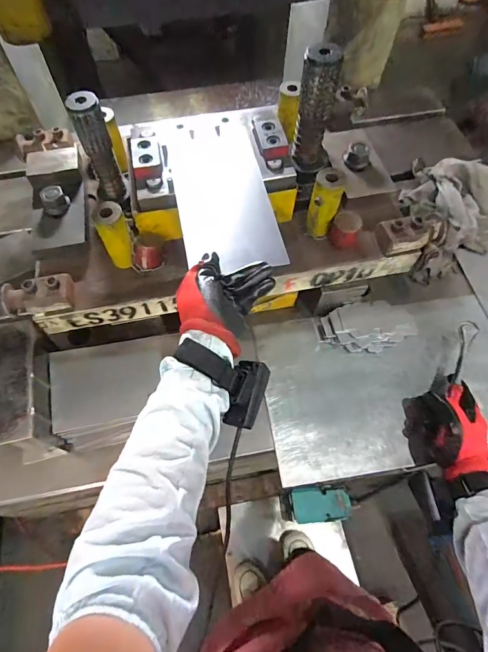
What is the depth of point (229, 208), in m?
0.499
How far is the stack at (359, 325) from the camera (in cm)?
62.3
